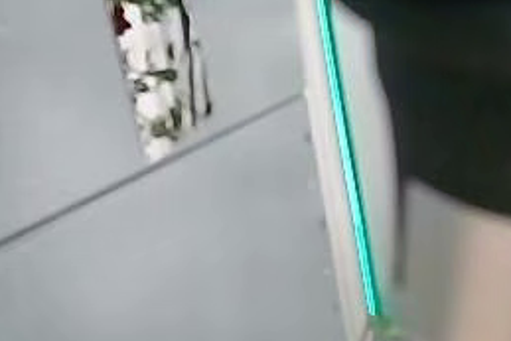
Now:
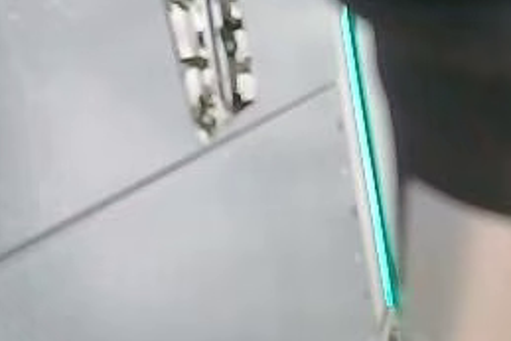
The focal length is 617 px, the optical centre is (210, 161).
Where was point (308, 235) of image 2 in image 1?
[272, 249]
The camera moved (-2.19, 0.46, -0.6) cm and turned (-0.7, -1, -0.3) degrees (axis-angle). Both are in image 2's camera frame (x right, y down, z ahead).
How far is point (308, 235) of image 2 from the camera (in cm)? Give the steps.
Same point in image 1: (272, 249)
Lens distortion: small
With the camera's turn undone = (272, 249) rotated by (0.7, 1, 0.3) degrees = (282, 242)
Parallax in x = 282 - 308 = -26 px
Pixels from centre = 282 - 210 = 72 px
Depth = (focal length * move right - pixels from centre * move ahead) / parallax = (617 * (-2.19) - 72 * (-0.6)) / (-26) = (-1351.23 - (-43.2)) / (-26) = -1308.03 / (-26) = 50.3 cm
